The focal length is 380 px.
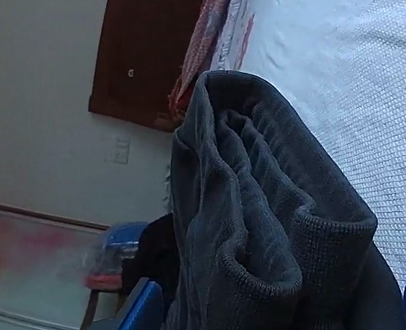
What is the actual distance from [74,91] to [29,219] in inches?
36.45

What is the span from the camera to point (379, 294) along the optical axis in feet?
0.34

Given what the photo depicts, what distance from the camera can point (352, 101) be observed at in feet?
0.52

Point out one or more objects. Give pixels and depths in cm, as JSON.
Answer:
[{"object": "folded dark pants", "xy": [260, 299], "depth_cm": 8.7}]

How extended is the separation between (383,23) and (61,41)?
219.9 centimetres

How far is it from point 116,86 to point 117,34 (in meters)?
0.29

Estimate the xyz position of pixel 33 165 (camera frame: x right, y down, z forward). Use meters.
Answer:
(-1.125, -0.012, 2.333)

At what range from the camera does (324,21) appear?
0.21m

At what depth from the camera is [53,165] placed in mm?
2336

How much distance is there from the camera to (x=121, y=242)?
5.130 feet

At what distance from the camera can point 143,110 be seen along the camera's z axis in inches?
83.19

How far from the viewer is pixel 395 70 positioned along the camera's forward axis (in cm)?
12.5

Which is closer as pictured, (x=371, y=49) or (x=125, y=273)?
(x=371, y=49)

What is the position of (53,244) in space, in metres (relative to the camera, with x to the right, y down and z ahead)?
(-0.957, 0.472, 2.237)

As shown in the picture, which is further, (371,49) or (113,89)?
(113,89)

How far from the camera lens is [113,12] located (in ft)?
6.37

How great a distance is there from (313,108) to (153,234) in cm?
130.4

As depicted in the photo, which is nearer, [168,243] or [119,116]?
[168,243]
